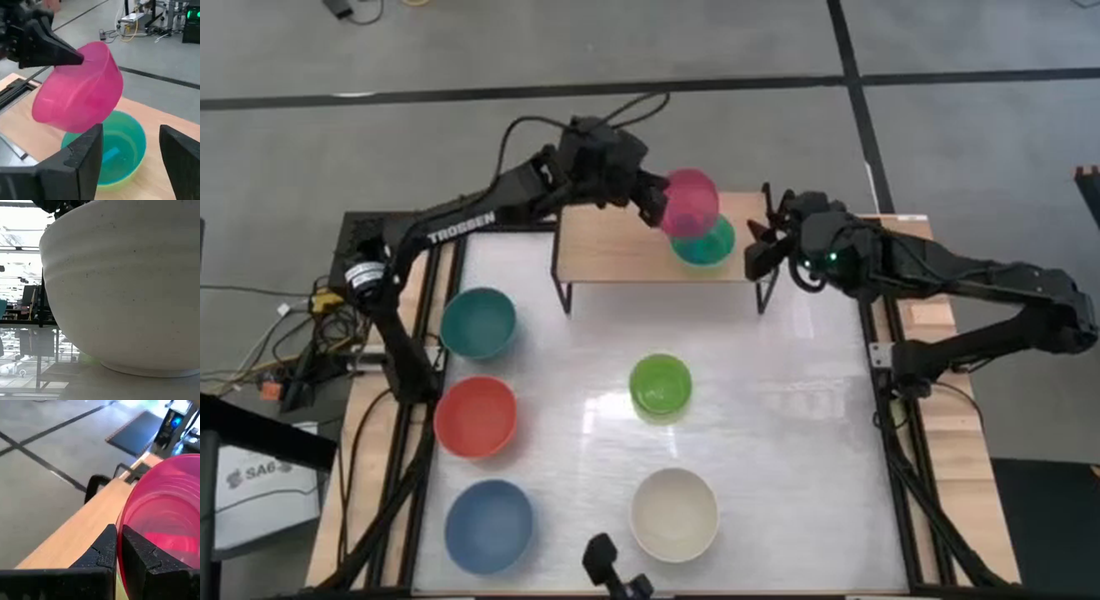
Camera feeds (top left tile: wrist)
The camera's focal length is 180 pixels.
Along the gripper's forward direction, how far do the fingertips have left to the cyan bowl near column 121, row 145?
Around 14.9 centimeters
